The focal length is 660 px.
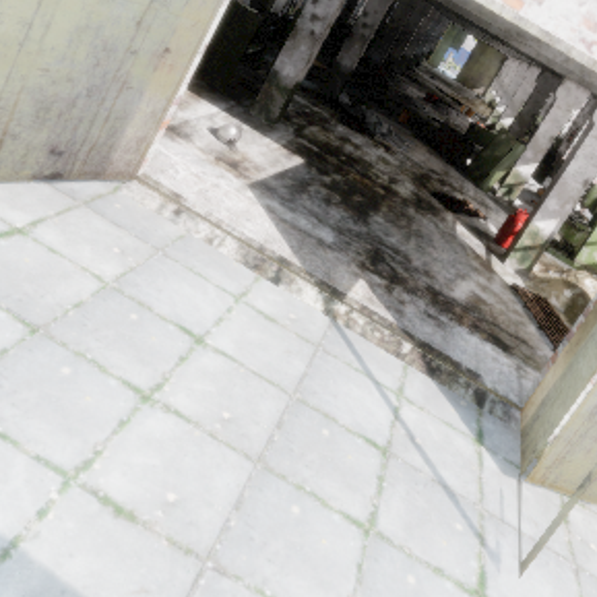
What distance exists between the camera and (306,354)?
23.6ft

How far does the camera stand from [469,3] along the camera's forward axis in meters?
11.4

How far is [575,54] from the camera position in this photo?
253 inches

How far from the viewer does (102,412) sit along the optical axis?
5314 millimetres

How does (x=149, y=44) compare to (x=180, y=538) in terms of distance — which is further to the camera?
(x=149, y=44)

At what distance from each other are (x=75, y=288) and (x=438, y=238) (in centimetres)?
768

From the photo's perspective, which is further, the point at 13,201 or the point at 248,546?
the point at 13,201

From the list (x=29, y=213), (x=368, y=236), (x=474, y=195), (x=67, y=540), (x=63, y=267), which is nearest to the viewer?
(x=67, y=540)

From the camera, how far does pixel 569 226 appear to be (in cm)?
1549

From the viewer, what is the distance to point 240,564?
4820 mm

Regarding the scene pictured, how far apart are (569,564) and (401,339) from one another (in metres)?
2.92

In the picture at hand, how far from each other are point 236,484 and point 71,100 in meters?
4.05

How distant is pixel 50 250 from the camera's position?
6.58 metres

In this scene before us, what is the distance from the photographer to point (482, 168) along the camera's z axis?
18.1 m

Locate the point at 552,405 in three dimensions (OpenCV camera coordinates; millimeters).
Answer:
(2713, 1097, 7062)

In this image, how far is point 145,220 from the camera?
788 cm

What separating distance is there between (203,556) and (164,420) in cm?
113

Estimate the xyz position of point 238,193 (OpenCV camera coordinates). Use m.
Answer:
(-0.82, -1.56, 9.54)

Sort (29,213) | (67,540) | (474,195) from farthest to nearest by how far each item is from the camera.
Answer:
(474,195) → (29,213) → (67,540)

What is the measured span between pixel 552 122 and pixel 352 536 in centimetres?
1500

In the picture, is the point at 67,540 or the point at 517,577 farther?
the point at 517,577

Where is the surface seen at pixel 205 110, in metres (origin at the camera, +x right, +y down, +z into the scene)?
(-1.66, -3.47, 11.95)

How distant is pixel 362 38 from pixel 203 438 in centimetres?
1493
